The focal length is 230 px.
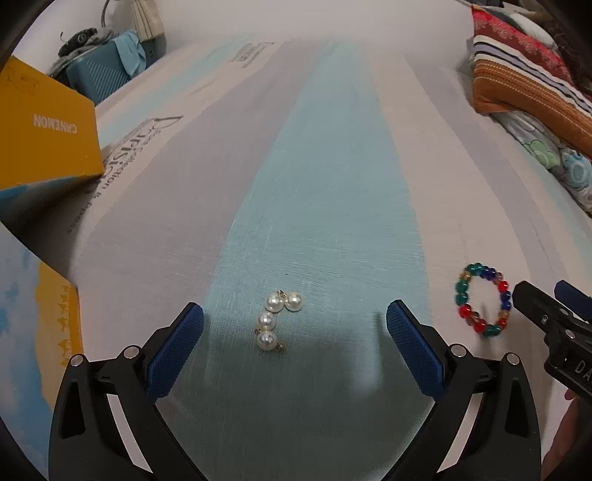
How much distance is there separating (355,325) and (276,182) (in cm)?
13.7

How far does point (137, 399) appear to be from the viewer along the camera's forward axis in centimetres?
4.1

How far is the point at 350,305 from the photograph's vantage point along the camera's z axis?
13.6 cm

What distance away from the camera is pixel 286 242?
16.2 centimetres

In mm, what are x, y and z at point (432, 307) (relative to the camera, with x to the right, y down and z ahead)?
(95, 44, 132)

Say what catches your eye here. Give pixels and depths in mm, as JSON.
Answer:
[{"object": "bed sheet", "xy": [333, 167], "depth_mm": 214}]

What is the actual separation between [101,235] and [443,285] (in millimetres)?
302

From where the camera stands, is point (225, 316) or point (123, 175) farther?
point (123, 175)

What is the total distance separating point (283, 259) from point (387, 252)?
0.076 metres

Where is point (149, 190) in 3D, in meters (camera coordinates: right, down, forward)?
(-0.151, -0.055, 0.197)

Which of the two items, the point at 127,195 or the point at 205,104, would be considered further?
the point at 205,104

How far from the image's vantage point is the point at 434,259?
0.505ft

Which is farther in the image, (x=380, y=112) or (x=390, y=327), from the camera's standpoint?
(x=380, y=112)

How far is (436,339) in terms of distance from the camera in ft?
0.238

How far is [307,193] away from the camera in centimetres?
19.2

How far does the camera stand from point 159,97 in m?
0.386

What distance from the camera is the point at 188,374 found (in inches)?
4.23

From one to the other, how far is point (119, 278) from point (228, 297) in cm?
9.7
